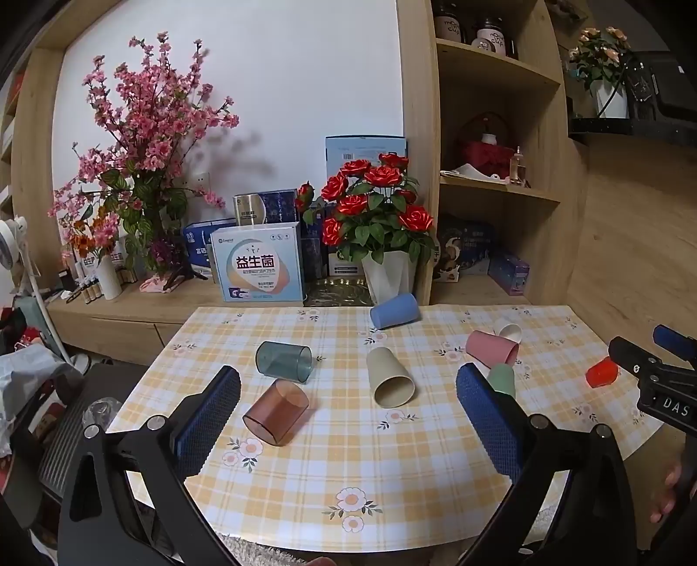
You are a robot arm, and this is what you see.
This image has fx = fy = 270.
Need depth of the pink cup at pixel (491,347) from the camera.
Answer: Approximately 18.8 inches
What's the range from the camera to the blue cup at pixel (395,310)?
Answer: Approximately 24.8 inches
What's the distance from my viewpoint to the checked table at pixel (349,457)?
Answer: Approximately 13.4 inches
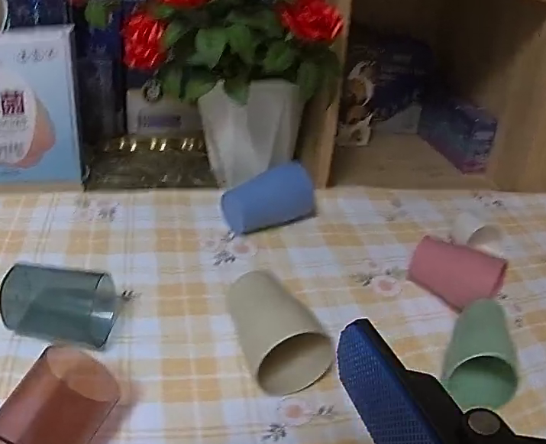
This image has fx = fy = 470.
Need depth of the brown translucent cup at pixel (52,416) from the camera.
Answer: Approximately 10.7 inches
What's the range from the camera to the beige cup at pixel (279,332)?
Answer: Approximately 14.3 inches
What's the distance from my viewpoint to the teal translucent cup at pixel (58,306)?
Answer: Approximately 14.1 inches
